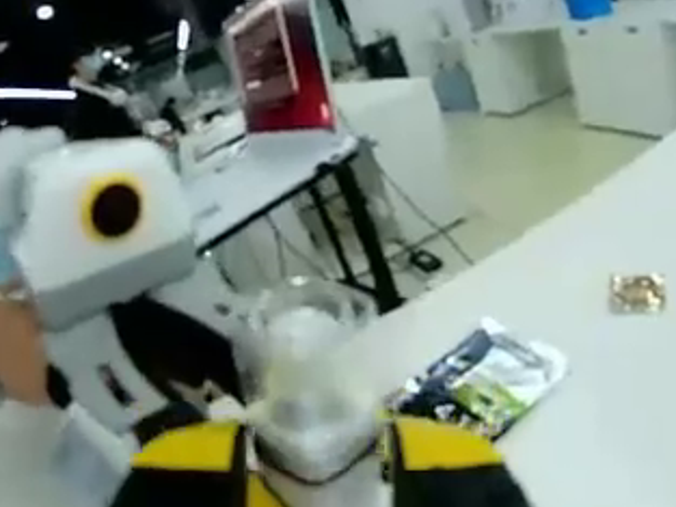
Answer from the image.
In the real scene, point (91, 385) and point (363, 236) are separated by 28.4 in, point to point.
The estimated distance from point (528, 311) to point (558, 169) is 87.9 in.
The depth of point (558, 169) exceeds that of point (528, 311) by 74.5 in.
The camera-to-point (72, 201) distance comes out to 5.7 in.
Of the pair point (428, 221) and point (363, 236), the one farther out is point (428, 221).
